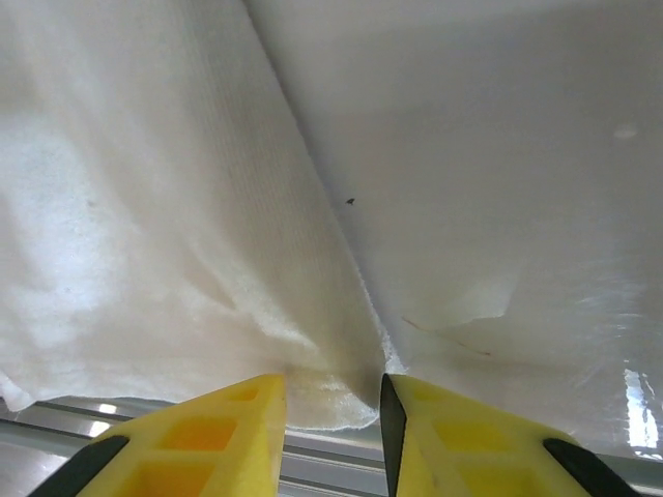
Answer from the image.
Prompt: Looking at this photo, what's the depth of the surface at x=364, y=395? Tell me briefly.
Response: It's 95 mm away.

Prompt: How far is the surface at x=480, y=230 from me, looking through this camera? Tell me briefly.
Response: Close to 71 mm.

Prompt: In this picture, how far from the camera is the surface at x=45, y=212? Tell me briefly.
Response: Somewhere near 93 mm.

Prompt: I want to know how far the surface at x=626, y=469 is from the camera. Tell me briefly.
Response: 105 mm from the camera.

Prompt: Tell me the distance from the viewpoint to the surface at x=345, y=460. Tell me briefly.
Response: 144 mm from the camera.

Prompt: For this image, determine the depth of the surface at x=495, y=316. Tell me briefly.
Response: Around 83 mm.

